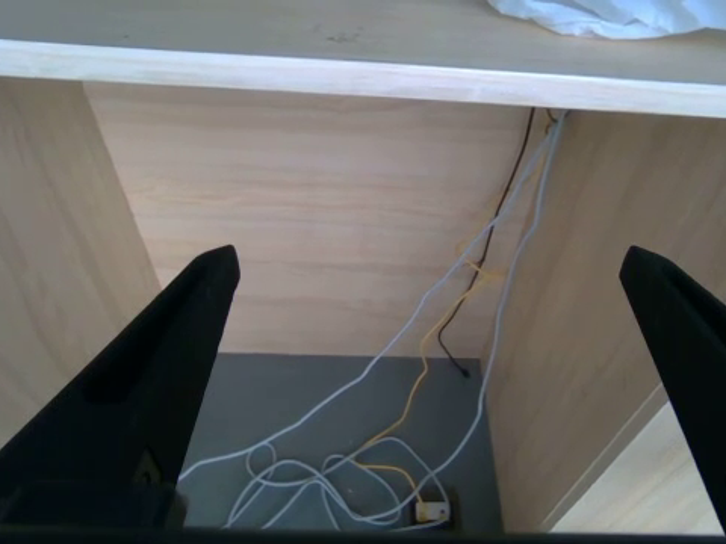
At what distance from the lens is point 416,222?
37.74 inches

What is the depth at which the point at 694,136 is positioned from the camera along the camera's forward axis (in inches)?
18.56

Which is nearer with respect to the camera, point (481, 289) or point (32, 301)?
point (32, 301)

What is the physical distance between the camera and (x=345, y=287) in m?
1.09

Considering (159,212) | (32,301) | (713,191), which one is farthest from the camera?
(159,212)

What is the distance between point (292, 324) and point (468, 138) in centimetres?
60.2

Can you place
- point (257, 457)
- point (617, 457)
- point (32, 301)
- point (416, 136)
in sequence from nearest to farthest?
point (617, 457) < point (32, 301) < point (416, 136) < point (257, 457)

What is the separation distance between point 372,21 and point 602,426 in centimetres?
57.8

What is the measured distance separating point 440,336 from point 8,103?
89.1 cm

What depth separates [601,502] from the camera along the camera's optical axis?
2.237 feet

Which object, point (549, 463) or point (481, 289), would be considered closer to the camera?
point (549, 463)

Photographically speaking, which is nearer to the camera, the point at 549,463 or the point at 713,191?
the point at 713,191

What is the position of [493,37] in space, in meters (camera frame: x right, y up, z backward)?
(0.065, 0.116, -0.246)

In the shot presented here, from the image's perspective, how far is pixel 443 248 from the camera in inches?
39.44

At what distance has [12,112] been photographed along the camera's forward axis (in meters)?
0.67

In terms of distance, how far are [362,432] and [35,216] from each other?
75.3 cm

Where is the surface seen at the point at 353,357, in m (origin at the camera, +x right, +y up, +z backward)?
(-0.021, -0.217, -1.254)

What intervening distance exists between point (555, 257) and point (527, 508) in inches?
18.19

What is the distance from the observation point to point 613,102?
217 mm

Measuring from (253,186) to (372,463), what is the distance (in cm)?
63.4

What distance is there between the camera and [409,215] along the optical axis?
0.95m

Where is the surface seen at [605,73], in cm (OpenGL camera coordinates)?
(10.8, 8.8, -21.7)

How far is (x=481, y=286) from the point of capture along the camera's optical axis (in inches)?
41.46
